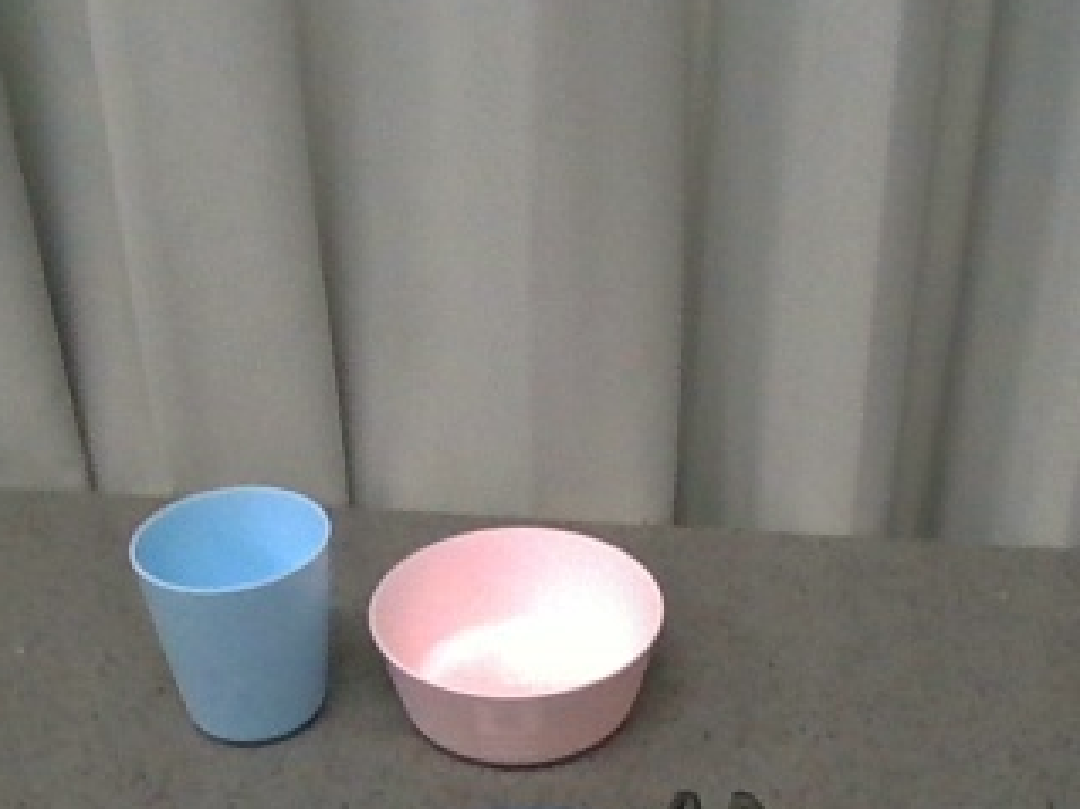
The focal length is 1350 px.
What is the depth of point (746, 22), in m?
0.592
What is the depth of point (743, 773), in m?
0.536
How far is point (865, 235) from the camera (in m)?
0.613
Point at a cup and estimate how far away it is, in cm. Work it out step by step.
Location: (262, 671)
Opposite edges: (230, 489), (230, 739)
Size in pixels = 739 - 489 = 250 px
Physical size: about 10.5 cm
Distance from the camera = focal length * physical size / size in pixels = 1350 * 10.5 / 250 = 56.7 cm
